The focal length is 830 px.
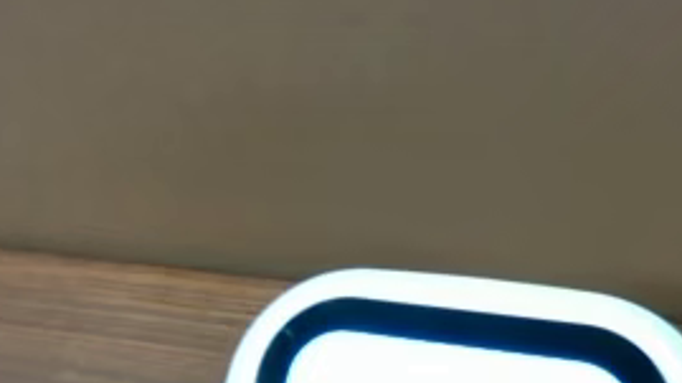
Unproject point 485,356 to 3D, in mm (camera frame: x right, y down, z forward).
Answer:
(27, 31, 150)

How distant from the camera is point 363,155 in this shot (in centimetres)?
23.5

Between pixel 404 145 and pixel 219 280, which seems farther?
pixel 219 280

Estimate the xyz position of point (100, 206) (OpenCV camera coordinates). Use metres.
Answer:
(-0.085, 0.006, 0.301)

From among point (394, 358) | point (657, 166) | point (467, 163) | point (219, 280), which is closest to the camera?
point (394, 358)

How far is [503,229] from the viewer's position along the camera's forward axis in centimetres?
23.7

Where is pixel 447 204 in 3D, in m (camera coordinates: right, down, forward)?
(0.031, 0.004, 0.237)

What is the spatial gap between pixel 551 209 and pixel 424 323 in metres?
0.081

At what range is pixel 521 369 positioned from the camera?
14.6 centimetres

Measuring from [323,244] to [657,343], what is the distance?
5.60 inches

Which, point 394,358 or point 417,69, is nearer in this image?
point 394,358

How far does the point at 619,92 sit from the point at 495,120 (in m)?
0.032

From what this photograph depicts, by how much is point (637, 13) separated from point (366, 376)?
96mm

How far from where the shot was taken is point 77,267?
0.327 meters

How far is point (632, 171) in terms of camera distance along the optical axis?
20.5cm

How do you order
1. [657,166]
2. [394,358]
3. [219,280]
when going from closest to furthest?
[394,358]
[657,166]
[219,280]

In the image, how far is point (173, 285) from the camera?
12.08 inches

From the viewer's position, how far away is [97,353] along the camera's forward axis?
11.41 inches

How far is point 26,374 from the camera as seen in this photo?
0.291 meters

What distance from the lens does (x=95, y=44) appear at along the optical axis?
0.790ft

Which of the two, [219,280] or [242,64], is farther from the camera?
[219,280]

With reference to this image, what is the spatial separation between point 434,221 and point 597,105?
66 mm

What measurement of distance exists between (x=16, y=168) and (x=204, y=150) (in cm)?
8.5
